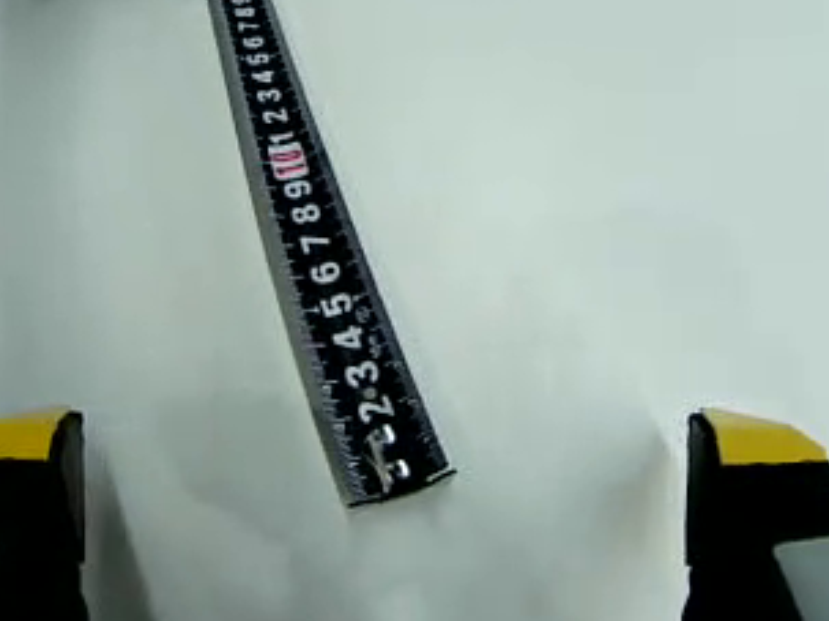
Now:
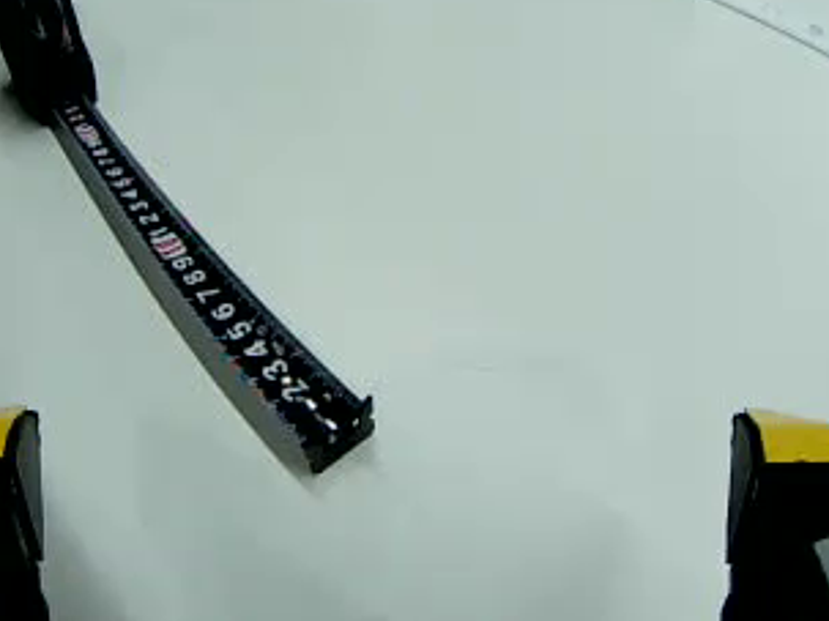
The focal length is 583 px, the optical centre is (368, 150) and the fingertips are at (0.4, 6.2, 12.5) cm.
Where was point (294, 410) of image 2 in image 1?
[364, 437]
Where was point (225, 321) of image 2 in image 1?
[324, 287]
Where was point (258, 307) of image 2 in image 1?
[367, 282]
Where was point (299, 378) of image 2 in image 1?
[386, 396]
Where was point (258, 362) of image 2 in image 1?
[345, 357]
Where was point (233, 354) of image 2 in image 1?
[319, 338]
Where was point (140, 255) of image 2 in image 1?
[252, 163]
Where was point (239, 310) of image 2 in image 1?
[344, 276]
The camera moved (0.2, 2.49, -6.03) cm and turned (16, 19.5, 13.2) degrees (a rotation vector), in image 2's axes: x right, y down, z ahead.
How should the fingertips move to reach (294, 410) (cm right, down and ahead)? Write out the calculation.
In image 1: (364, 437)
Lens distortion: significant, but it mostly cancels in the depth
With the camera's turn undone = (364, 437) rotated by (-16, -19.5, -13.2) degrees = (243, 717)
Parallax in y = 717 - 410 = 307 px
Pixels from centre = 717 - 150 = 567 px
Depth = (focal length * move down - pixels from centre * move ahead) / parallax = (583 * 2.49 - 567 * (-6.03)) / 307 = (1451.67 - (-3419.01)) / 307 = 4870.68 / 307 = 15.9 cm
Right of the camera ≈ -2.2 cm
Down from the camera ≈ 7.7 cm
Offset = (right, down, depth) - fingertips = (-2.2, 7.7, 15.9) - (0.4, 6.2, 12.5) = (-2.6, 1.5, 3.4) cm
Between the fingers? no
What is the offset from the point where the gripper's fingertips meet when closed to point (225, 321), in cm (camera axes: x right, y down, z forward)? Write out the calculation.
In image 1: (324, 287)
Lens distortion: small
With the camera's turn undone = (324, 287) rotated by (-16, -19.5, -13.2) degrees = (155, 532)
Parallax in y = 532 - 321 = 211 px
Pixels from centre = 532 - 150 = 382 px
Depth = (focal length * move down - pixels from centre * move ahead) / parallax = (583 * 2.49 - 382 * (-6.03)) / 211 = (1451.67 - (-2303.46)) / 211 = 3755.13 / 211 = 17.8 cm
Right of the camera ≈ -4.6 cm
Down from the camera ≈ 5.5 cm
Offset = (right, down, depth) - fingertips = (-4.6, 5.5, 17.8) - (0.4, 6.2, 12.5) = (-5.0, -0.7, 5.3) cm
Between the fingers? no
